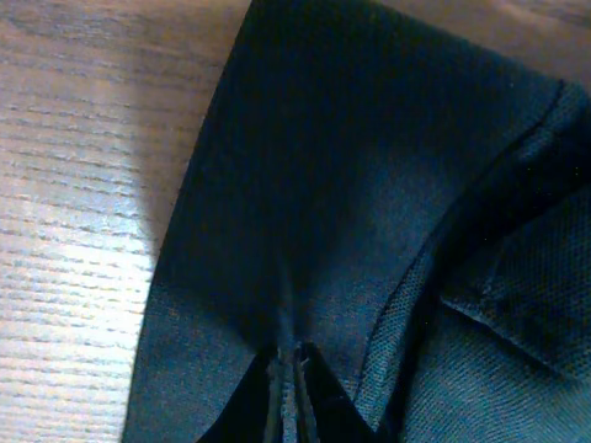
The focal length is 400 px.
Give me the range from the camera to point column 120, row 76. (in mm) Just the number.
86
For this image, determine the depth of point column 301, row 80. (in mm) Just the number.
88
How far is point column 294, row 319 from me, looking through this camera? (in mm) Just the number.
106
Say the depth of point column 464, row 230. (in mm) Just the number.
95
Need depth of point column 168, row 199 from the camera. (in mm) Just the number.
96
